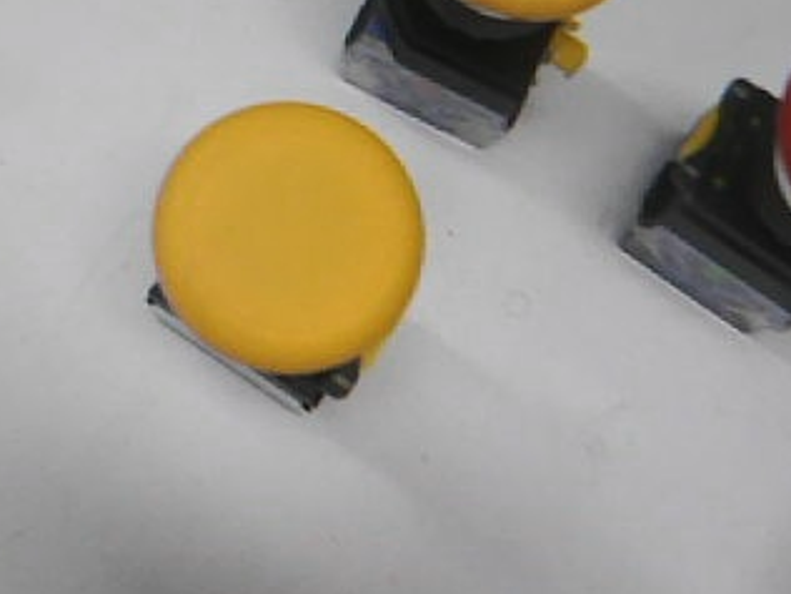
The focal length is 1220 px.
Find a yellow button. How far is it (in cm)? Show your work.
Position in the image: (286, 209)
Edge pixels: (289, 104), (289, 372)
Size in the image = 372 − 104 = 268 px
Real size ≈ 3.8 cm
Distance from the camera = focal length × real size / size in the image = 1220 × 3.8 / 268 = 17.3 cm
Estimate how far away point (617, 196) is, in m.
0.257
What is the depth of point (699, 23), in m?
0.267
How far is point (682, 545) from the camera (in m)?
0.246
